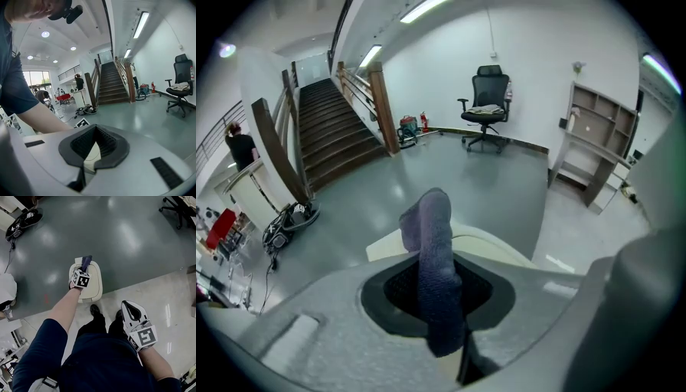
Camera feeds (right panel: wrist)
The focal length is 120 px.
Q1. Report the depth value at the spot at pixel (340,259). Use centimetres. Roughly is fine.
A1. 48 centimetres

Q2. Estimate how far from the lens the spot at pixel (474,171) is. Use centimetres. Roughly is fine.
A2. 102 centimetres

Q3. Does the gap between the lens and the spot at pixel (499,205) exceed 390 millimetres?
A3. Yes

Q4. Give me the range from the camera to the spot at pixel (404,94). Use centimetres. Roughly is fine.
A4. 236 centimetres

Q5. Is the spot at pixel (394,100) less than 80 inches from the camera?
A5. No

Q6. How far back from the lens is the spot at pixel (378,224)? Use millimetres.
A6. 664 millimetres

